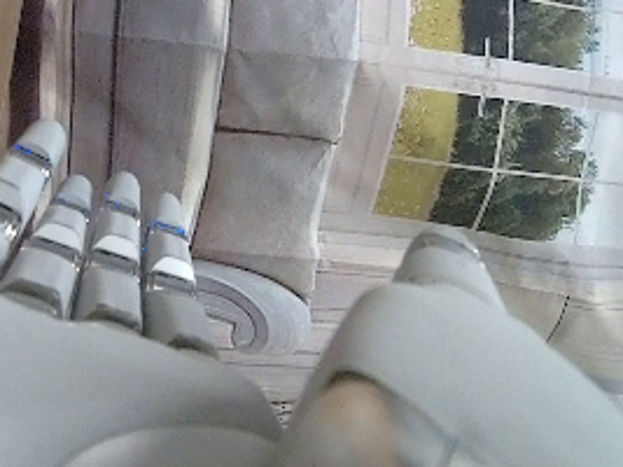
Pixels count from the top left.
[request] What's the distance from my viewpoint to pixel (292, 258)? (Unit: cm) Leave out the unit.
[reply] 66.1
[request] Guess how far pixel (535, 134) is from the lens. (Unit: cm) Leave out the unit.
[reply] 69.7
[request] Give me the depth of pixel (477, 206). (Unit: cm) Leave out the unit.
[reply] 69.7
